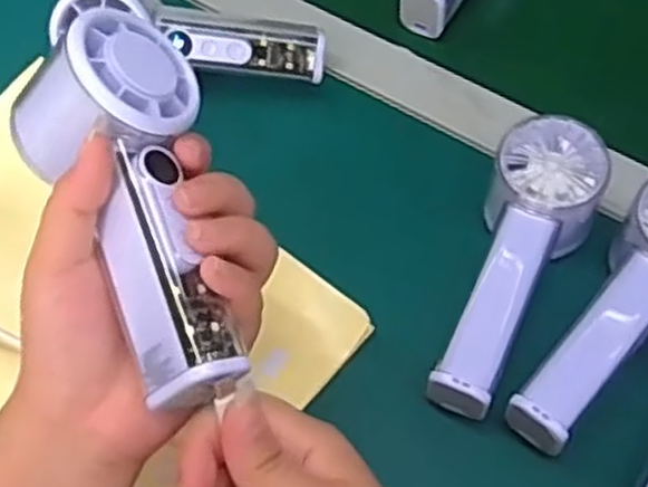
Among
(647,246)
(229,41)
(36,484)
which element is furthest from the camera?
(229,41)

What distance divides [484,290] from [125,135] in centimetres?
18.2

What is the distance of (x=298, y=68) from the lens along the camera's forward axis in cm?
49.8

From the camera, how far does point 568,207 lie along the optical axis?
0.412 m

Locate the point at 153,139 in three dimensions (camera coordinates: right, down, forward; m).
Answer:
(-0.066, -0.040, 0.327)

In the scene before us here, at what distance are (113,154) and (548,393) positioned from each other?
0.216 meters

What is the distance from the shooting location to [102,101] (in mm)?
315

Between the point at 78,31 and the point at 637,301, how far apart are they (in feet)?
0.893

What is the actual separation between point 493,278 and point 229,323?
5.73 inches

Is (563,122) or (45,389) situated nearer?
(45,389)

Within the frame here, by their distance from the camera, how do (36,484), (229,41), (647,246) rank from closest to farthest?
(36,484) < (647,246) < (229,41)

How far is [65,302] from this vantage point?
318 mm

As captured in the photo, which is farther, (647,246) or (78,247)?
(647,246)

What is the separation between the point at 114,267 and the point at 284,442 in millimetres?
92

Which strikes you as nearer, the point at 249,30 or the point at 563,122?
the point at 563,122

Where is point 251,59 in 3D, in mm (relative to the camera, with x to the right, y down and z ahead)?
(-42, -107, 492)

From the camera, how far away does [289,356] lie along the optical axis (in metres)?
0.426

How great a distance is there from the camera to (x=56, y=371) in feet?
1.044

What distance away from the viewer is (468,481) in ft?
1.374

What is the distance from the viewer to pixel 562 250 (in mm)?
440

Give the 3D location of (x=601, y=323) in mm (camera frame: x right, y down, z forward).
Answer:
(129, 37, 387)

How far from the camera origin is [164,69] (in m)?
0.337

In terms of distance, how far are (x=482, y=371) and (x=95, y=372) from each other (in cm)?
17.1
